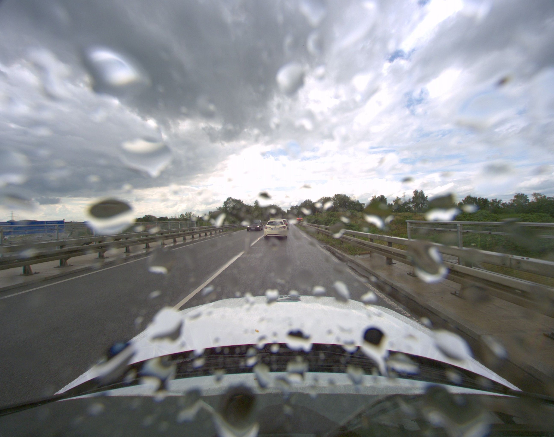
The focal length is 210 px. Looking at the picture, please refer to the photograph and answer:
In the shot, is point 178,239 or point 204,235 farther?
point 204,235

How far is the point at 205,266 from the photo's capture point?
6.81 m

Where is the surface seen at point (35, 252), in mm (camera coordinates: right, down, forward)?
(-6958, 980, 5872)

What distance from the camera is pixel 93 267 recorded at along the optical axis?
6.68 meters

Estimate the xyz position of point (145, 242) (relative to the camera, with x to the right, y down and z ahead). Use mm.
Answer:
(-6551, 1217, 10015)

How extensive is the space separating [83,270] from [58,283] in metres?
1.21

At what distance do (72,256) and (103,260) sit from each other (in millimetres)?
1011

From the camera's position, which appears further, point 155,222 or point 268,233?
point 155,222

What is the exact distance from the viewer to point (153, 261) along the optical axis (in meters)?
7.72

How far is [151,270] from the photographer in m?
6.38

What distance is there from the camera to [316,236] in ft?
56.3

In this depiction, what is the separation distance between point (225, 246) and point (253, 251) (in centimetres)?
258

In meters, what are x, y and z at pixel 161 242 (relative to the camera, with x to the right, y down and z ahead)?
(-7.66, 1.60, 13.32)

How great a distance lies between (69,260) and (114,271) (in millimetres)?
2060

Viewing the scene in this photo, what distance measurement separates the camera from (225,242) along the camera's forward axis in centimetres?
1392

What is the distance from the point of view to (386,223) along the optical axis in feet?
257

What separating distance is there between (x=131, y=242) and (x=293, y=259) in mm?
7209

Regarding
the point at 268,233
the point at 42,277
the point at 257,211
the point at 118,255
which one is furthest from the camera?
the point at 257,211

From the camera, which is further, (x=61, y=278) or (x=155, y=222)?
(x=155, y=222)

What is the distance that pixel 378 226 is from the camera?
69.5 m

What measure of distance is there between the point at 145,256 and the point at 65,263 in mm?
2378

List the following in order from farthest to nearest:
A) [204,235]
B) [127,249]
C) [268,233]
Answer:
[204,235], [268,233], [127,249]

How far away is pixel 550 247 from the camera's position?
53.8 metres
